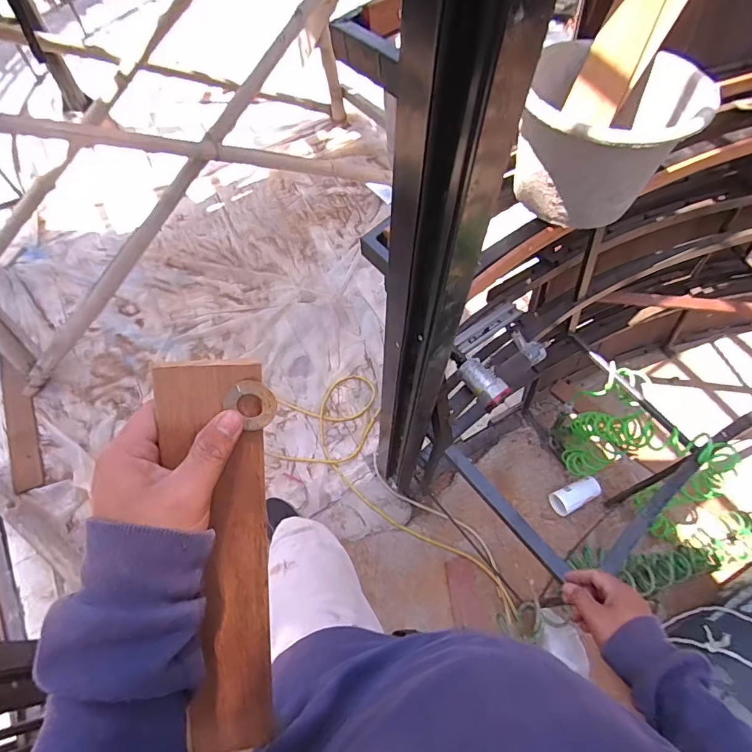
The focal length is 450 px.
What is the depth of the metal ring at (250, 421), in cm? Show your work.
Endpoints: (234, 385), (271, 422)
Physical span ≈ 3.4 cm
Span in the image = √((271 − 234)² + (422 − 385)²) = 52 px
Depth = focal length × physical span ÷ span in the image = 450 × 3.4 ÷ 52 = 29.4 cm
